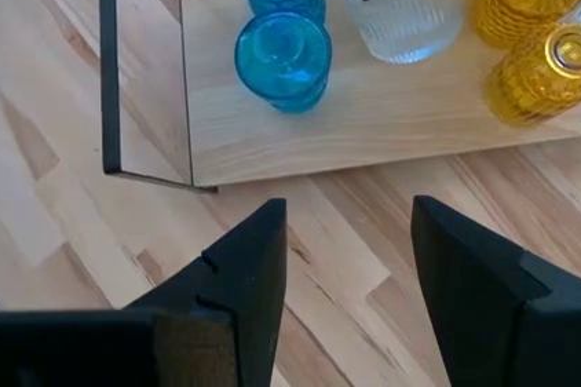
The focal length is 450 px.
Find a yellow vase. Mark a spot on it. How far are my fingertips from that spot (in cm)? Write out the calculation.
Where the fingertips would meet: at (353, 216), depth ≈ 10.9 cm
Yellow vase: at (550, 72), depth ≈ 28.8 cm
Ahead = object depth - fingertip depth = 28.8 - 10.9 = 17.9 cm
Right of the fingertips ≈ 14.5 cm
Down from the fingertips ≈ -6.2 cm
Distance = √(ahead² + right² + down²) = √(17.9² + 14.5² + (-6.2)²) = 23.9 cm
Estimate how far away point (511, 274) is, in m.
0.067
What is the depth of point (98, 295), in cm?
42.3
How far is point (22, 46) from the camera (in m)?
0.479
